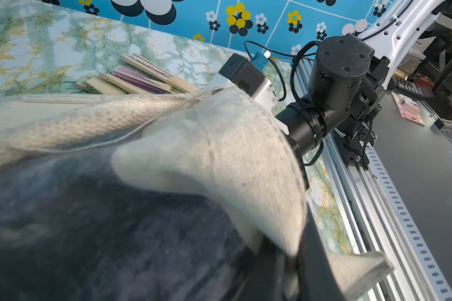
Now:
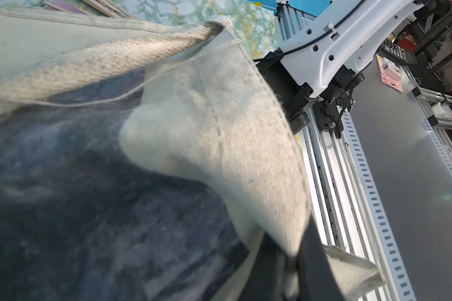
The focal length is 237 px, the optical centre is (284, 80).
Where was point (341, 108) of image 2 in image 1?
[363, 143]
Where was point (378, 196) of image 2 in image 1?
[416, 228]
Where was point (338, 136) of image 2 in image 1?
[365, 168]
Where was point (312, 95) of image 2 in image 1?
moved
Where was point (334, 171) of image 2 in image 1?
[366, 205]
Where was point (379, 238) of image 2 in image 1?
[426, 274]
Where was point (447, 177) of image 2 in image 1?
out of view
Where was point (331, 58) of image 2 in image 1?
moved
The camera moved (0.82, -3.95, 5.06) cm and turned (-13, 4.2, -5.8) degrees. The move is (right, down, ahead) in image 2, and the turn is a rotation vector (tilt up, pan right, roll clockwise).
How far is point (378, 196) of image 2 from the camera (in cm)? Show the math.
In image 1: (416, 228)
Lens distortion: small, but non-square pixels can throw off triangulation
Depth ≈ 49.6 cm
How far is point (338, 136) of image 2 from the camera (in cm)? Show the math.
In image 1: (365, 168)
Lens distortion: small, but non-square pixels can throw off triangulation
Depth ≈ 52.1 cm
